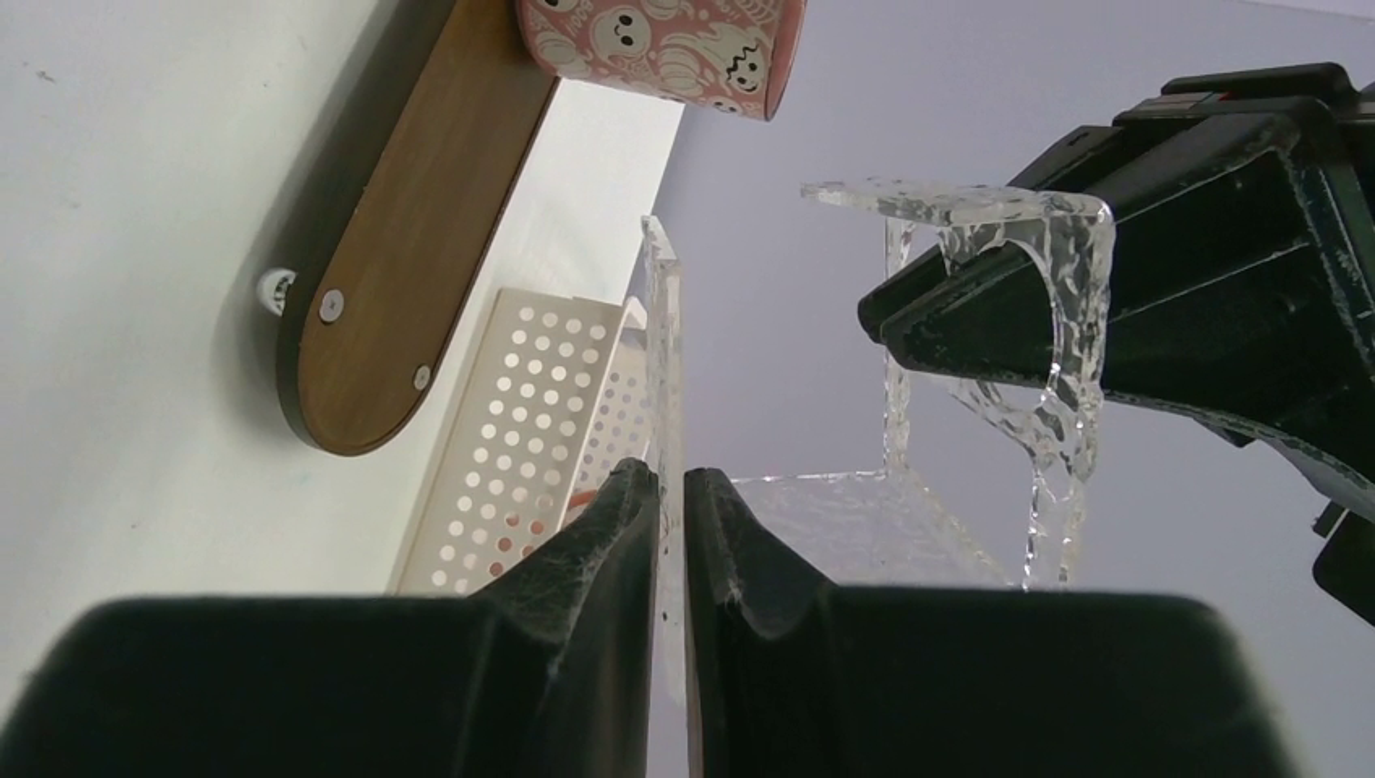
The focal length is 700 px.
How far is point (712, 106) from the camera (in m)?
0.318
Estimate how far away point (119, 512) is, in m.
0.212
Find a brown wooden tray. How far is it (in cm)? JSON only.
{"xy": [422, 243], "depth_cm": 28.8}
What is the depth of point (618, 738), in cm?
8.4
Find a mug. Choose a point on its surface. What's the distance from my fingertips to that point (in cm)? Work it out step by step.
Where the fingertips would meet: at (670, 471), depth ≈ 14.9 cm
Mug: at (665, 41), depth ≈ 29.0 cm
Ahead = object depth − fingertip depth = 29.0 − 14.9 = 14.1 cm
Right of the fingertips ≈ -0.4 cm
Down from the fingertips ≈ -16.1 cm
Total distance = √(ahead² + right² + down²) = √(14.1² + (-0.4)² + (-16.1)²) = 21.4 cm
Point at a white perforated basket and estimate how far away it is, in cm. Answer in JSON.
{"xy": [519, 438], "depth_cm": 41.2}
